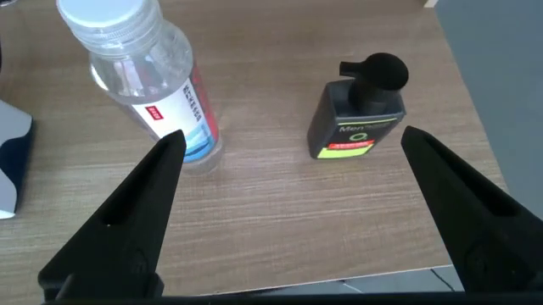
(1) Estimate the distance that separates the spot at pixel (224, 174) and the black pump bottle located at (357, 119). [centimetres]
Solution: Around 15.7 cm.
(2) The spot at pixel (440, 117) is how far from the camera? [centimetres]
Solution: The depth is 35.7 cm.
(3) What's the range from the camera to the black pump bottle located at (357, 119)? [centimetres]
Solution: Depth: 24.0 cm.
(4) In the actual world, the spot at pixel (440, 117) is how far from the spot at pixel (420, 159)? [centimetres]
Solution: approx 30.0 cm
